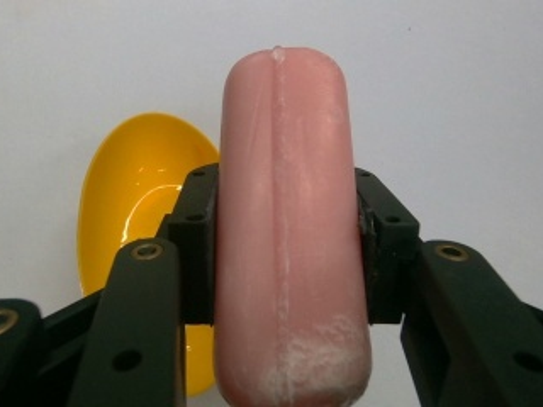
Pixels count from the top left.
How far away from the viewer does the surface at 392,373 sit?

19.7 cm, roughly.

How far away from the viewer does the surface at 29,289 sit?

18.6 cm, roughly.

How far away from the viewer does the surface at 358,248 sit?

8.6 cm, roughly.

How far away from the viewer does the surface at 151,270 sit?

7.0 cm, roughly.

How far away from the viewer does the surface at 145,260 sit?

7.3 cm, roughly.

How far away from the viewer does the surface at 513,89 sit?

30.5 cm, roughly.

